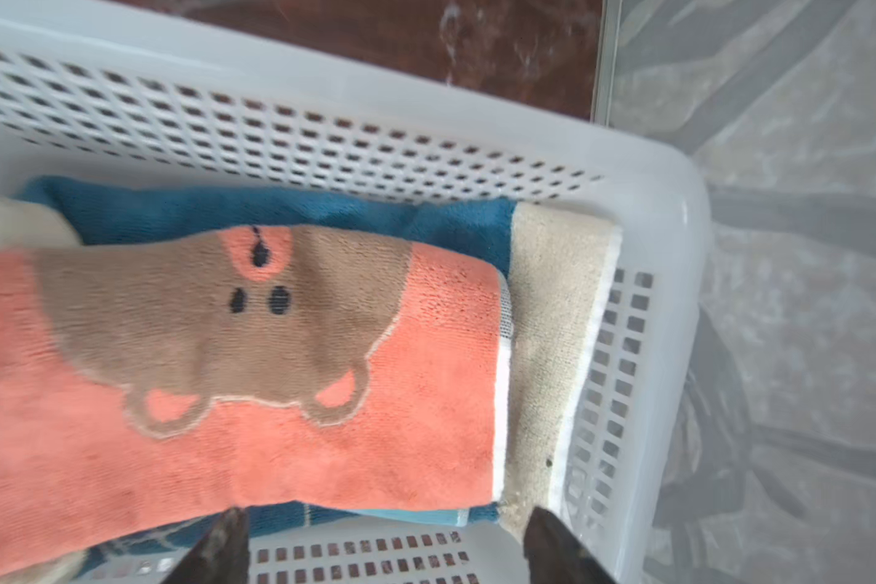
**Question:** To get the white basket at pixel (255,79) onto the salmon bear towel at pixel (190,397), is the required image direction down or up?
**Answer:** down

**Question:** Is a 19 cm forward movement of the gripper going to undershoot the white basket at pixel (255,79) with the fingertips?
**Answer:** no

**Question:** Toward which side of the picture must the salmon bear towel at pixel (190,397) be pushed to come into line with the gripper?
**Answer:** right

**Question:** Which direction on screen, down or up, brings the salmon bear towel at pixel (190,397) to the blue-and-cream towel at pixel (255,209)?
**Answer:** up

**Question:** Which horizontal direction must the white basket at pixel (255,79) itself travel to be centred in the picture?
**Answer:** right

